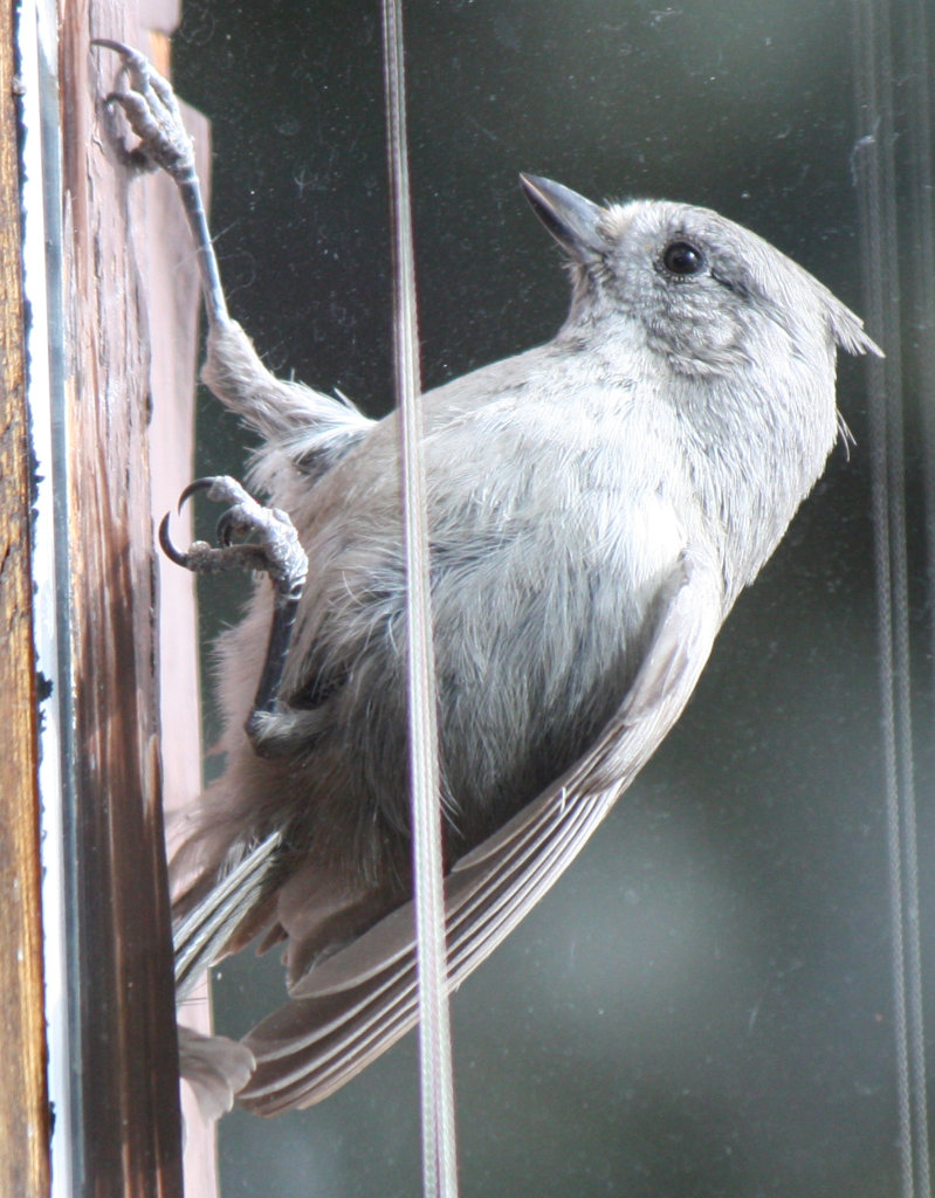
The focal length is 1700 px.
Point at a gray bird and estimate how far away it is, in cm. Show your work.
Location: (522, 597)
Edges: (219, 1079), (708, 215)
Size in the image = √((708 − 219)² + (1079 − 215)²) = 993 px
True size ≈ 9.9 cm
Depth = focal length × true size ÷ size in the image = 1700 × 9.9 ÷ 993 = 16.9 cm
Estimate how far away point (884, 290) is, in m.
0.178
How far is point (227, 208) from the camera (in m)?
0.170
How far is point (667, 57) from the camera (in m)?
0.172
